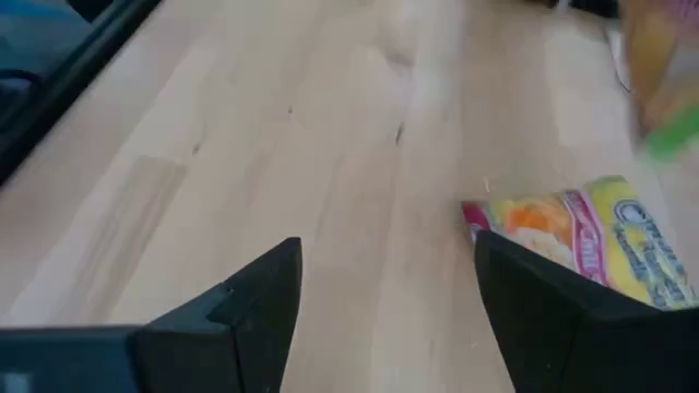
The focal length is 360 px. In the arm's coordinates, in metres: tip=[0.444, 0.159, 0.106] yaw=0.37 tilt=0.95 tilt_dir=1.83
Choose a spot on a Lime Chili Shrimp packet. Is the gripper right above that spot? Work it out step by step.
Lime Chili Shrimp packet: at (588, 227)
Going straight down, the gripper lands at: (336, 334)
Gap right in the image: about 0.152 m
Gap up in the image: about 0.061 m
Image right, in the arm's axes = (cos(yaw), sin(yaw)) = (cos(0.37), sin(0.37)) = (0.932, 0.362)
Image up, in the arm's axes = (-sin(yaw), cos(yaw)) = (-0.362, 0.932)
Move = gap right * image right + gap up * image up = 0.152 * (0.932, 0.362) + 0.061 * (-0.362, 0.932) = (0.120, 0.112) m
New position = tip + move = (0.444, 0.159) + (0.120, 0.112) = (0.564, 0.271) m
Length of the move = sqrt(0.120^2 + 0.112^2) = 0.164 m
Lined up (within 0.02 m)? 0.164 >= 0.02, so no
